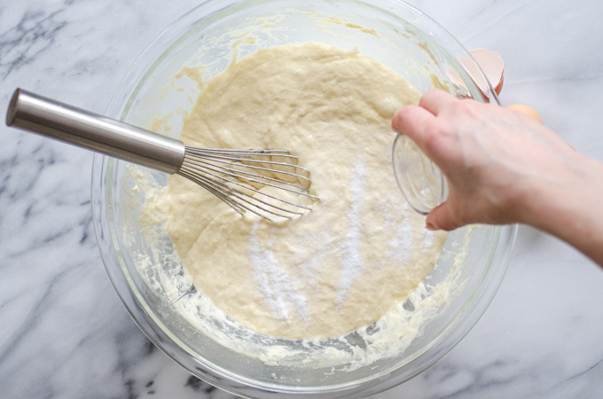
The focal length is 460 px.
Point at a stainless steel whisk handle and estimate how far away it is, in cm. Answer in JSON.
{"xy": [95, 131], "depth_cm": 27.8}
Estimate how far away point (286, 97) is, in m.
0.42
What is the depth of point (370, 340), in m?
0.40
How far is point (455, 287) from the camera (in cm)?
38.9
